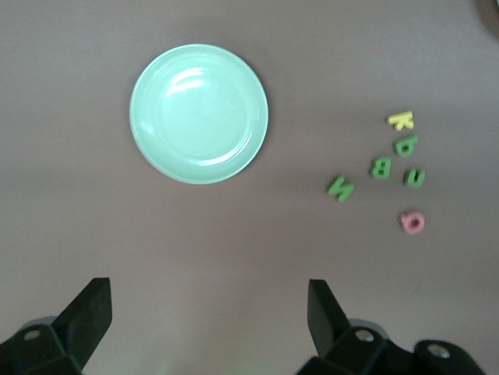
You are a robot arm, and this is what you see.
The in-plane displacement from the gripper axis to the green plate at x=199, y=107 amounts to 3.6cm left and 12.7cm up.
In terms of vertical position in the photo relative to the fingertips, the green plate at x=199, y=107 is further up.
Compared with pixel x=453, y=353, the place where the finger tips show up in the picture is higher.
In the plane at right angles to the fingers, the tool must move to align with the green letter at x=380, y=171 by 24.1cm right and 3.1cm up.
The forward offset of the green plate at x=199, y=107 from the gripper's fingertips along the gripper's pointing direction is 34.8cm.
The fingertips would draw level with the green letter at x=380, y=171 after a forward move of 35.5cm.
